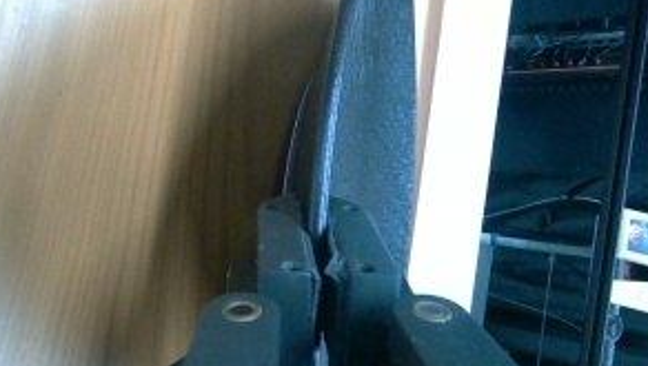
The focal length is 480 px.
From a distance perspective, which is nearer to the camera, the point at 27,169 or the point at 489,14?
the point at 27,169

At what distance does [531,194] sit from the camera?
1771mm

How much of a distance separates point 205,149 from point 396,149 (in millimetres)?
88

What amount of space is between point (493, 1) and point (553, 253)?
141.0cm

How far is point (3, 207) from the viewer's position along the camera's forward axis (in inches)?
3.96

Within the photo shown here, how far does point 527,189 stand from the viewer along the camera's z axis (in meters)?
1.78

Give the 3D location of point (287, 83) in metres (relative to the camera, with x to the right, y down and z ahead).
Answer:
(-0.015, -0.039, 0.190)

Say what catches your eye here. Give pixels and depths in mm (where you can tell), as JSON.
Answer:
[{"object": "plate", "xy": [367, 107]}, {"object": "tray", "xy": [74, 163], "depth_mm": 115}]

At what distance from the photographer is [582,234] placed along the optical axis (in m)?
1.67

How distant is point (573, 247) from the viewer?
63.72 inches

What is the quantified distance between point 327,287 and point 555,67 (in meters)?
1.86

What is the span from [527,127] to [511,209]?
0.956 ft

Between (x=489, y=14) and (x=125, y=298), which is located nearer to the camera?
(x=125, y=298)

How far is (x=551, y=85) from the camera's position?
1.74m

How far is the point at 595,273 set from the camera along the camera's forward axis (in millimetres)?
1128

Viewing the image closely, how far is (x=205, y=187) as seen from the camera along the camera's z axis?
155 mm

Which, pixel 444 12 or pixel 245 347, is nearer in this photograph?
pixel 245 347

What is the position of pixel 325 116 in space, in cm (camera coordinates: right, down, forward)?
(0.0, -1.4, 10.3)
